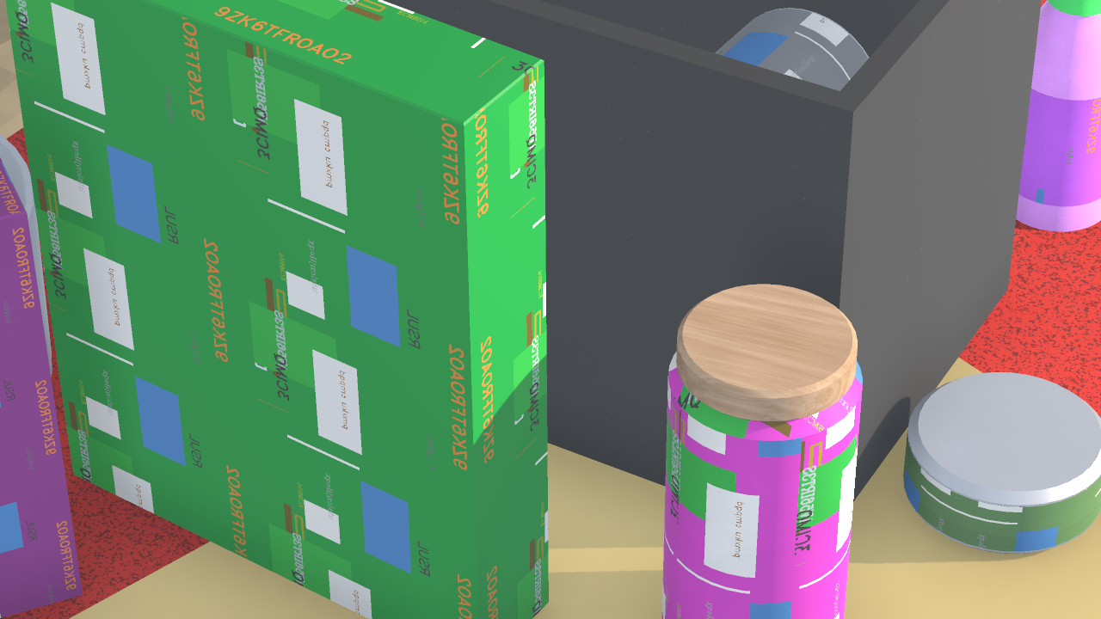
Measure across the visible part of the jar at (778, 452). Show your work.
Actual size ≈ 7.1 cm
Opposite edges: (667, 450), (856, 454)
Apparent size = √((856 − 667)² + (454 − 450)²) = 189 px
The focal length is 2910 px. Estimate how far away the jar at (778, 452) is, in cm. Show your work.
Distance from the camera = focal length × actual size / apparent size = 2910 × 7.1 / 189 = 109.3 cm
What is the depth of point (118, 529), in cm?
123.4
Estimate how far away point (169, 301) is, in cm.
115.2
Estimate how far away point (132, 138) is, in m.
1.110
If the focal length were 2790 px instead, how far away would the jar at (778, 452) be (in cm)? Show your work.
Distance from the camera = focal length × actual size / apparent size = 2790 × 7.1 / 189 = 104.8 cm
